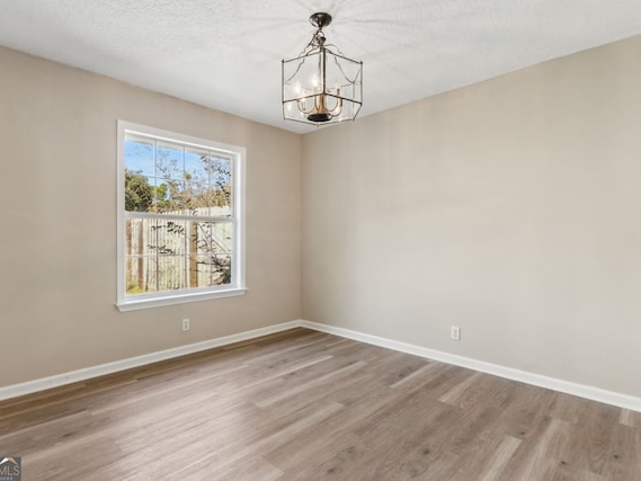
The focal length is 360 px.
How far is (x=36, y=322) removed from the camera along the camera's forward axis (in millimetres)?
2779

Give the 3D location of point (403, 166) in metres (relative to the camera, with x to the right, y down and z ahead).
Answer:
(0.89, -0.80, 3.92)

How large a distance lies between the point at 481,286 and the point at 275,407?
2121 mm

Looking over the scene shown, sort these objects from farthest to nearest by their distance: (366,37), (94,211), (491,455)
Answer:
(94,211)
(366,37)
(491,455)

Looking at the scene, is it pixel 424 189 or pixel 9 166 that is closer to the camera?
pixel 9 166

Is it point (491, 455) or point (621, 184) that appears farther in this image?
point (621, 184)

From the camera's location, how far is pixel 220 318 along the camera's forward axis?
403 cm

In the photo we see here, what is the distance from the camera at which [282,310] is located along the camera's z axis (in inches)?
186

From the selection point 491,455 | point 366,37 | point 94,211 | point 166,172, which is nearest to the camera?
point 491,455

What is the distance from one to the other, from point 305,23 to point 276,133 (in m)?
2.27

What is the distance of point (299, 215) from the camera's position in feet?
16.2

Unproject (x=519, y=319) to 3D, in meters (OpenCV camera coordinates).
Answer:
(1.71, 0.68, 3.16)

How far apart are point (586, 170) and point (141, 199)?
384 cm

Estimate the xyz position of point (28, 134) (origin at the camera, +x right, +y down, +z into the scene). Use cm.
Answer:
(-227, -82, 275)

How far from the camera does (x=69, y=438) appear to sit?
214cm

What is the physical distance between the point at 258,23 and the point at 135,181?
194 centimetres

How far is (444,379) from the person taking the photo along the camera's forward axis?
318 cm

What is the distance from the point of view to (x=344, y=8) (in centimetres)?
226

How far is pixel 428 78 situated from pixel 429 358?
269 centimetres

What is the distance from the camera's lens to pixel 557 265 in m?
2.97

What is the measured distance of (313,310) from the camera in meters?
4.83

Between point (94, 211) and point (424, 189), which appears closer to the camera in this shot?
point (94, 211)

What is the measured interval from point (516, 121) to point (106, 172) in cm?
363
